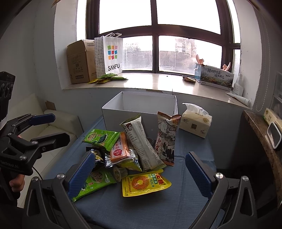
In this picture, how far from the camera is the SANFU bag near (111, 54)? 84.2 centimeters
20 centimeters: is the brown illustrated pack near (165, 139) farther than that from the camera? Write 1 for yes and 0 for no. 1
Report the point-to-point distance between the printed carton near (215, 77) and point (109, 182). 92.8 centimeters
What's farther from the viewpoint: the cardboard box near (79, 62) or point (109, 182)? the cardboard box near (79, 62)
